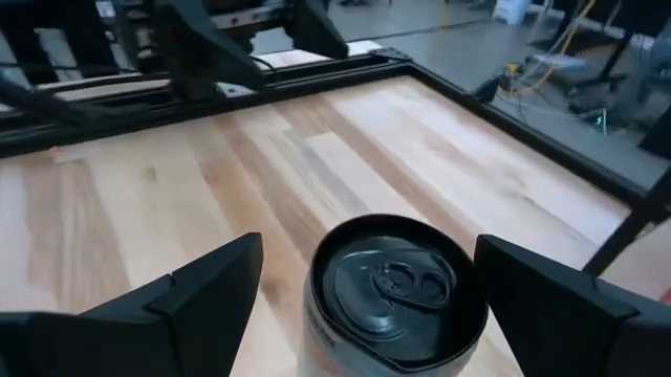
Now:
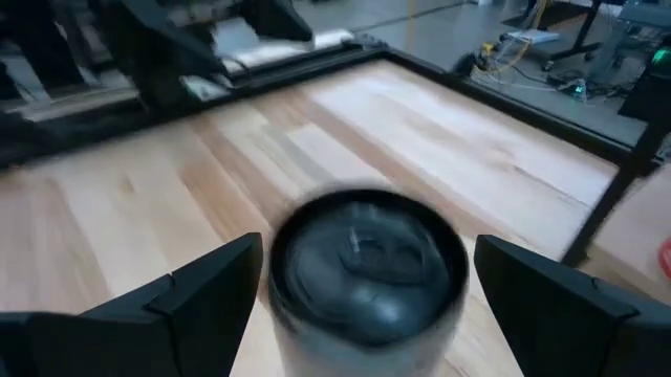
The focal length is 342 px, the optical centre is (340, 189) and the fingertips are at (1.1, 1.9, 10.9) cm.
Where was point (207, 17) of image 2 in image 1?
[247, 20]
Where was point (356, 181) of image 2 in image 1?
[370, 194]
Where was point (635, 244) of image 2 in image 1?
[639, 288]
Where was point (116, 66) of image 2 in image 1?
[158, 62]
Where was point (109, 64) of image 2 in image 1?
[151, 59]
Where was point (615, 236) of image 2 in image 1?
[619, 277]
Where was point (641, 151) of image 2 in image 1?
[655, 197]
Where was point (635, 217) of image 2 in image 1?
[641, 262]
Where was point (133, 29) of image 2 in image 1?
[181, 31]
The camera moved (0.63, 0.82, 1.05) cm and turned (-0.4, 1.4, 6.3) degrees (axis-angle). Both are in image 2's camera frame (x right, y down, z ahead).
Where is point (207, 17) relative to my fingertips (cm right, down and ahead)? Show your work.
Match in image 1: (247, 20)
Lens distortion: small
Corrected for the turn = (247, 20) rotated by (0.4, -1.4, -6.3) degrees = (219, 28)
Disparity in x = 219 − 207 = 12 px
Pixels from centre = 219 − 340 = -121 px
Depth = (focal length × move right − pixels from centre × move ahead) ÷ disparity = (342 × 0.63 − (-121) × 1.05) ÷ 12 = (215.46 − (-127.05)) ÷ 12 = 342.51 ÷ 12 = 28.5 cm
Right of the camera ≈ -11.2 cm
Down from the camera ≈ -14.5 cm
Offset = (right, down, depth) − fingertips = (-11.2, -14.5, 28.5) − (1.1, 1.9, 10.9) = (-12.3, -16.4, 17.6) cm
If I closed now, would that point be between the fingertips? no
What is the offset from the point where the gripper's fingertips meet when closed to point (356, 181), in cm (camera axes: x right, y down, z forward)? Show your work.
Match in image 1: (370, 194)
Lens distortion: small
Corrected for the turn = (370, 194) rotated by (0.4, -1.4, -6.3) degrees = (362, 189)
Disparity in y = 189 − 181 = 8 px, too small to triangulate
Estimated depth ≈ 35.4 cm
Right of the camera = (x − centre x) × depth ÷ focal length = (356 − 340) × 35.4 ÷ 342 = 1.7 cm
Down from the camera = (y − centre y) × depth ÷ focal length = (181 − 189) × 35.4 ÷ 342 = -0.8 cm
Offset = (right, down, depth) − fingertips = (1.7, -0.8, 35.4) − (1.1, 1.9, 10.9) = (0.6, -2.7, 24.5) cm
If I closed now, would that point be between the fingertips? no
